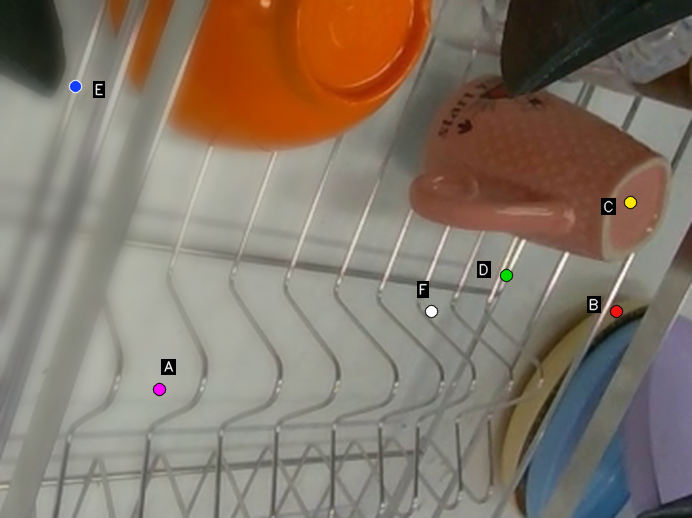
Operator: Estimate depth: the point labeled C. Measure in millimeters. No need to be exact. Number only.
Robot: 300
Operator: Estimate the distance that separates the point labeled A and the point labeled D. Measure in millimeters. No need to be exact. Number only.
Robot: 233
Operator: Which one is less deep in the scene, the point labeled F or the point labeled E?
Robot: point labeled E
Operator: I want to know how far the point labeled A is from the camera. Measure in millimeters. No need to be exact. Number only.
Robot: 343
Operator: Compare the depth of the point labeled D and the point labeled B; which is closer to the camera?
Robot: point labeled D
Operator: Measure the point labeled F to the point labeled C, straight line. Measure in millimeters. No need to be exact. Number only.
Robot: 171
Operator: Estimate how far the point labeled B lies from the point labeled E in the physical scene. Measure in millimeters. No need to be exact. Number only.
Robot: 426
